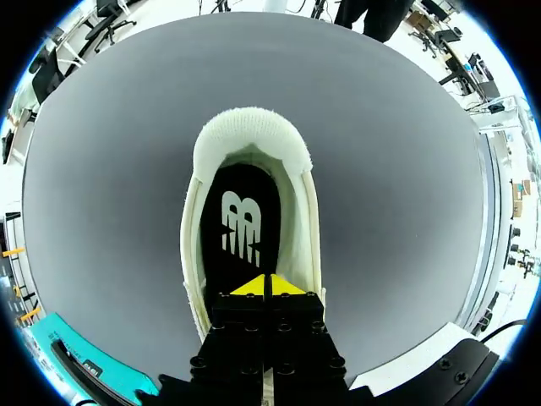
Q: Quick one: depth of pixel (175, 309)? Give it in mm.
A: Around 167 mm.
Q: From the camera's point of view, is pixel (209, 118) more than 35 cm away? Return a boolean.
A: false
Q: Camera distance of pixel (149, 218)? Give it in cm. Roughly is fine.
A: Maybe 16 cm.
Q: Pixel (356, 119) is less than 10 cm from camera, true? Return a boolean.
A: false
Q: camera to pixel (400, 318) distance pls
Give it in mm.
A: 198 mm from the camera.
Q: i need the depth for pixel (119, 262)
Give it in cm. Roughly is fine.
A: That's 16 cm.
